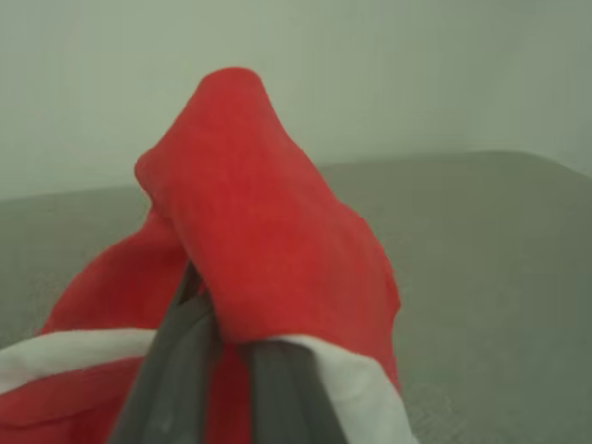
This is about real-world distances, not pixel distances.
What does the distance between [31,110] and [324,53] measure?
0.948ft

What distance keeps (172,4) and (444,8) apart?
299 millimetres

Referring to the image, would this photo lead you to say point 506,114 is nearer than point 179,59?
No

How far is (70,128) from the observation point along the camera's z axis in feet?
1.216

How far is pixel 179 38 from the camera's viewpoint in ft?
1.209

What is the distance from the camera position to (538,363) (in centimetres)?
26.3

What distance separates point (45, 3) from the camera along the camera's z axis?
0.991ft

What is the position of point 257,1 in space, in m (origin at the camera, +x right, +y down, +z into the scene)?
(-0.035, -0.201, 0.384)

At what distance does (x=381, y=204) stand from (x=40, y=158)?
0.321 m

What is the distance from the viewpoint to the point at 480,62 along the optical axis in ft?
1.789

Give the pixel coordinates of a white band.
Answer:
[363,402]

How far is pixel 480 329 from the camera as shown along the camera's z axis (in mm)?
277

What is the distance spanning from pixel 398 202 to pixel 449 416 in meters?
0.223

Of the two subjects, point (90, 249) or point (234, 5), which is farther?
point (234, 5)

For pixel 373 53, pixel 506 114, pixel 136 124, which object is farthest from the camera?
pixel 506 114

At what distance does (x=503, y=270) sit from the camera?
1.118 feet

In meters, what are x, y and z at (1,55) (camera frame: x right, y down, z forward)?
(-0.232, -0.132, 0.309)

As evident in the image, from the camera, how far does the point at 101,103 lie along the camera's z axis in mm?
371
